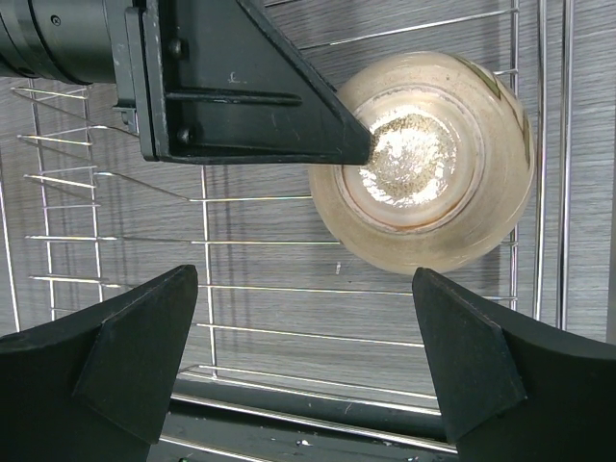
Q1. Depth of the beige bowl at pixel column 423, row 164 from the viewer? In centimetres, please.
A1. 15.3

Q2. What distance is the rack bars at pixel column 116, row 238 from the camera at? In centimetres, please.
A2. 32.9

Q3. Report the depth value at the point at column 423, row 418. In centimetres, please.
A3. 25.2

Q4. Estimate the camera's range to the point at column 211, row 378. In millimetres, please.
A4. 310

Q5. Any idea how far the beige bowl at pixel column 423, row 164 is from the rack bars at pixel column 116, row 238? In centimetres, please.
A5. 28.0

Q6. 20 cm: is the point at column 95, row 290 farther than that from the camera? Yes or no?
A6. Yes.

